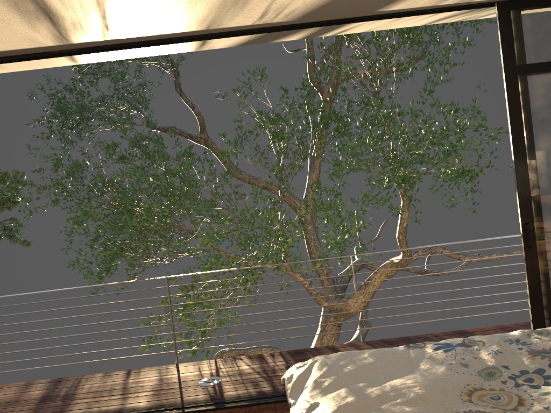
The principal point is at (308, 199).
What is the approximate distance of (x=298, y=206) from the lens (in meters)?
12.3

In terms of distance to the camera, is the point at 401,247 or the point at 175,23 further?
the point at 401,247

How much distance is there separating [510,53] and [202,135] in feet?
29.4

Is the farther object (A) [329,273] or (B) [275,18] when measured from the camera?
(A) [329,273]

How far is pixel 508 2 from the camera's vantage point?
314cm

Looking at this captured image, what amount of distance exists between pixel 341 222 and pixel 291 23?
4410 millimetres

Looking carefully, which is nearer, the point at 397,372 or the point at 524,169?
the point at 397,372

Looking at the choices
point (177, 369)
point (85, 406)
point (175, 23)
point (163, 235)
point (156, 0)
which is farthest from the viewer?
point (163, 235)

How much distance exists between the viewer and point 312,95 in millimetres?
13928

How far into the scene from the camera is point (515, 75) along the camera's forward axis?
10.3 ft

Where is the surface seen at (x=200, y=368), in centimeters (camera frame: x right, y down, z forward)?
(-91, 142, 400)

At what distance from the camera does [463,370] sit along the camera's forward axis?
189 cm

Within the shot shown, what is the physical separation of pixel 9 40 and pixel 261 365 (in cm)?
286

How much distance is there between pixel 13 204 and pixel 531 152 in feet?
70.5

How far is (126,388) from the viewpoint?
12.2 ft

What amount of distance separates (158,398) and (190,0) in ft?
8.97

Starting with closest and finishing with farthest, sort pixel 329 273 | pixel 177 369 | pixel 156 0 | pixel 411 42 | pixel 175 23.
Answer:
pixel 156 0 < pixel 175 23 < pixel 177 369 < pixel 411 42 < pixel 329 273

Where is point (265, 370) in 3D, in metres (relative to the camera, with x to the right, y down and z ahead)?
(-0.35, 1.36, 3.76)

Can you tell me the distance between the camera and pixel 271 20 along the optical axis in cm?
295

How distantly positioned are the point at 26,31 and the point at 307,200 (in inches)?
200

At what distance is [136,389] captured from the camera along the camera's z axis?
369 cm

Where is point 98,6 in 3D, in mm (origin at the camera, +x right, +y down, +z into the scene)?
(-970, -892, 2194)

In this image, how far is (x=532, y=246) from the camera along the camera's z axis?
3122 millimetres
